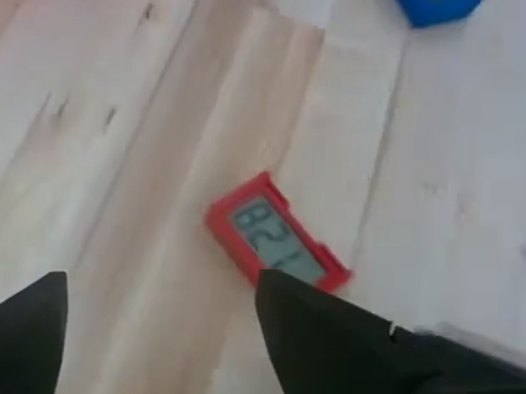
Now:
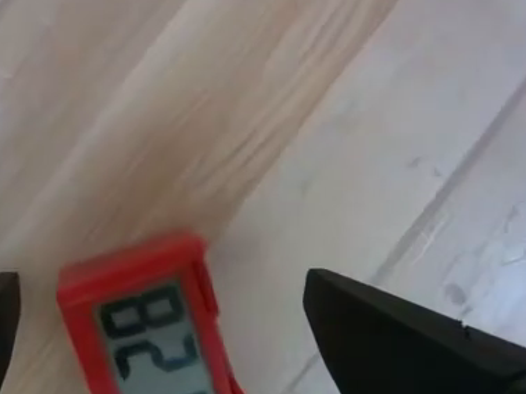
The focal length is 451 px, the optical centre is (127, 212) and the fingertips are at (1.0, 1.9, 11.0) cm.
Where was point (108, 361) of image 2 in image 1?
[246, 242]
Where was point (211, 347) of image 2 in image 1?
[295, 225]
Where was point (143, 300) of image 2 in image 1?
[250, 210]
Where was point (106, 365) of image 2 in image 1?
[244, 246]
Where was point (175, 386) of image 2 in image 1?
[284, 249]
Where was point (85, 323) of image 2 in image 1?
[227, 226]
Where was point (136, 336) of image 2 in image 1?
[253, 228]
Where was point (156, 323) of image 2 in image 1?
[260, 220]
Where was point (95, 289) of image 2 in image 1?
[226, 209]
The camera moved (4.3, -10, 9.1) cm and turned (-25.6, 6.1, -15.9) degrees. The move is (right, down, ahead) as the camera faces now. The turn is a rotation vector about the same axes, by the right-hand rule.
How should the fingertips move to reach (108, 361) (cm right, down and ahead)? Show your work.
In image 1: (246, 242)
Lens distortion: small
Without the rotation = (246, 242) rotated by (25.6, -6.1, 15.9) degrees = (217, 63)
Parallax in y = 63 - 361 = -298 px
Pixels from centre = 63 - 212 = -149 px
Depth = (focal length * move down - pixels from centre * move ahead) / parallax = (451 * (-10) - (-149) * 9.1) / (-298) = (-4510 - (-1355.9)) / (-298) = -3154.1 / (-298) = 10.6 cm
Right of the camera = (x - centre x) * depth / focal length = (108 - 127) * 10.6 / 451 = -0.4 cm
Down from the camera = (y - centre y) * depth / focal length = (361 - 212) * 10.6 / 451 = 3.5 cm
From the fingertips = (right, down, depth) - fingertips = (-0.4, 3.5, 10.6) - (1.0, 1.9, 11.0) = (-1.4, 1.6, -0.4) cm
Would closing now pinch that exact spot? maybe
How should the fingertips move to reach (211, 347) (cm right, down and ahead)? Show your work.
In image 1: (295, 225)
Lens distortion: small
Without the rotation = (295, 225) rotated by (25.6, -6.1, 15.9) degrees = (270, 61)
Parallax in y = 61 - 347 = -286 px
Pixels from centre = 61 - 212 = -151 px
Depth = (focal length * move down - pixels from centre * move ahead) / parallax = (451 * (-10) - (-151) * 9.1) / (-286) = (-4510 - (-1374.1)) / (-286) = -3135.9 / (-286) = 11.0 cm
Right of the camera = (x - centre x) * depth / focal length = (211 - 127) * 11.0 / 451 = 2.0 cm
Down from the camera = (y - centre y) * depth / focal length = (347 - 212) * 11.0 / 451 = 3.3 cm
From the fingertips = (right, down, depth) - fingertips = (2.0, 3.3, 11.0) - (1.0, 1.9, 11.0) = (1.0, 1.4, 0.0) cm
Would closing now pinch that exact spot? maybe
